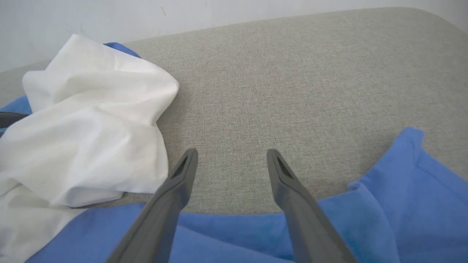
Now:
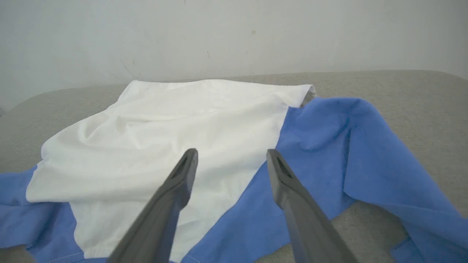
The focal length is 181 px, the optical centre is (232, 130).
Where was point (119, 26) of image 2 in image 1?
out of view
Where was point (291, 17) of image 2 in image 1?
out of view
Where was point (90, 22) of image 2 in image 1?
out of view
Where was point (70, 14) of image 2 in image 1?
out of view
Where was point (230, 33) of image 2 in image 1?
out of view
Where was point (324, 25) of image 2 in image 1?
out of view
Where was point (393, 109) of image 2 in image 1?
[355, 42]
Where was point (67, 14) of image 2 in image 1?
out of view
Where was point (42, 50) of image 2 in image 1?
out of view
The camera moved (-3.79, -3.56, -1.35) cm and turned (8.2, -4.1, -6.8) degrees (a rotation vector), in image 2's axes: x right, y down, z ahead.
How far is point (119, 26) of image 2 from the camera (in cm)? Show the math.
In image 1: out of view, so can't triangulate
Depth ≈ 45.5 cm
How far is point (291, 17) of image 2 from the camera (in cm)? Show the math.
In image 1: out of view, so can't triangulate
Depth ≈ 41.1 cm
